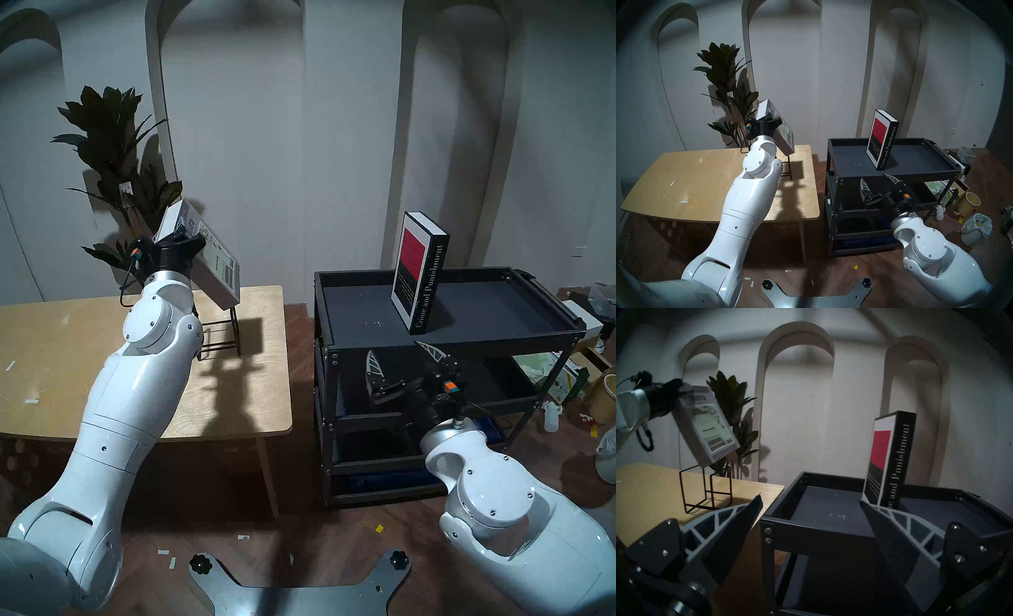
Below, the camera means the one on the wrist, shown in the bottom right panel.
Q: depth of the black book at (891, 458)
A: 30.1 cm
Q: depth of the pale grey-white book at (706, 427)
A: 37.9 cm
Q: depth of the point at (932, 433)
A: 157.4 cm
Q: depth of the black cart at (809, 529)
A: 24.0 cm
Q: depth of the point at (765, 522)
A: 24.7 cm
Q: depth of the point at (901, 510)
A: 45.2 cm
